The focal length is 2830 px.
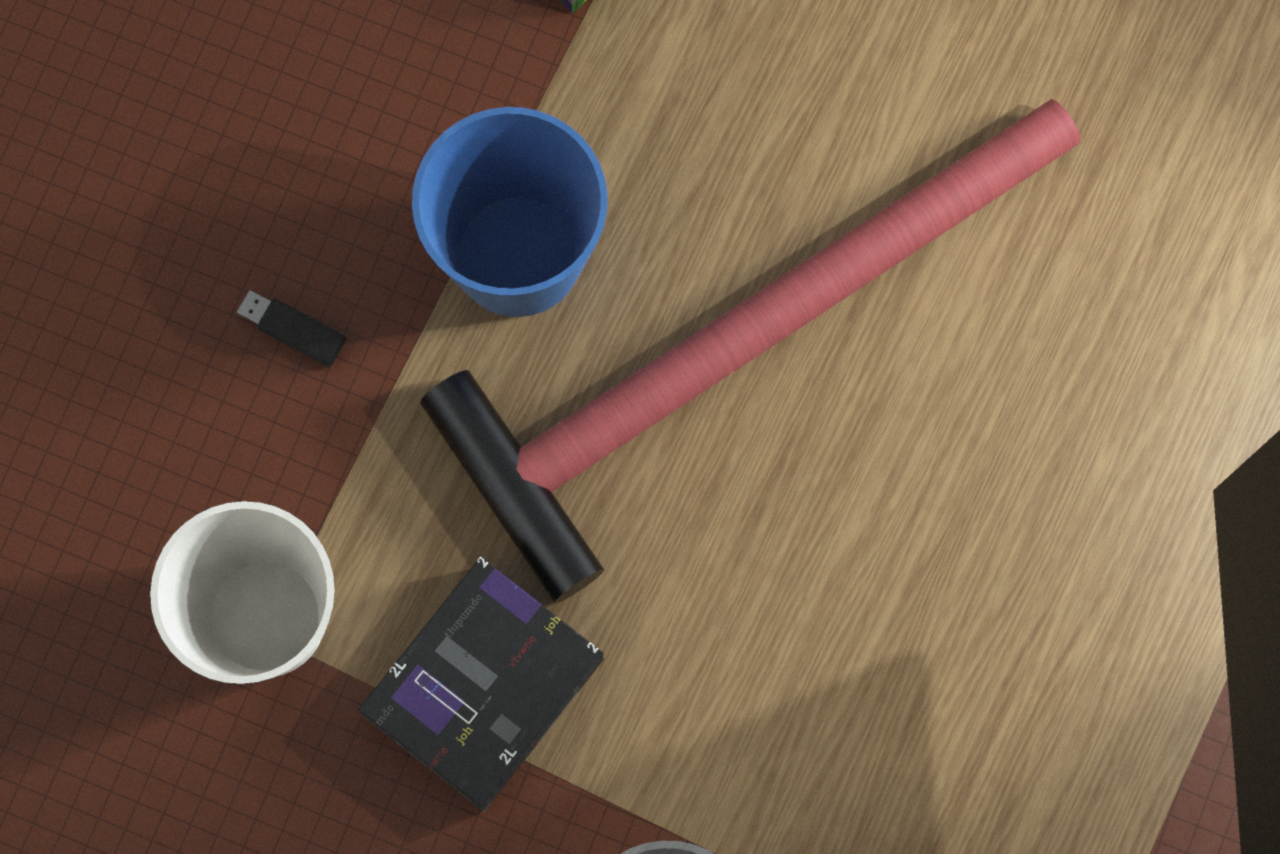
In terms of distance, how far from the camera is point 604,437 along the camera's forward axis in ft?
4.167

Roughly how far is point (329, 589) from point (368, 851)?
0.132 metres

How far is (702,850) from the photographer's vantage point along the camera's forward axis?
114.6cm

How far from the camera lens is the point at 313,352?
1.292 meters

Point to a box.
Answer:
(481,684)

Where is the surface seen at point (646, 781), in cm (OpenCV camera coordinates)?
(0.3, 15.8, 126.2)

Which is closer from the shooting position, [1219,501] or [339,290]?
[1219,501]

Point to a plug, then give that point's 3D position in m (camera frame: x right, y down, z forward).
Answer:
[293,328], at (-0.158, -0.045, 1.294)

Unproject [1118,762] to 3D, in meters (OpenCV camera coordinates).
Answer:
(0.214, 0.150, 1.265)

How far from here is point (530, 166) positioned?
1.280m

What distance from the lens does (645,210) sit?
131.6 centimetres

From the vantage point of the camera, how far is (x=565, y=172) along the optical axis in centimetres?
126.7

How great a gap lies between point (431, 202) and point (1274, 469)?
0.402m

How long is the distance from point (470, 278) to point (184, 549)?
191 millimetres

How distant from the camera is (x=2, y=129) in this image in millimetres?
1324

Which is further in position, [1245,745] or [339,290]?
[339,290]

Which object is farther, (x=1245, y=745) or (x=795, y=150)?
(x=795, y=150)

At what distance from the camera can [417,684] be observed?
48.95 inches

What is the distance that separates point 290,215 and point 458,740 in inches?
10.28
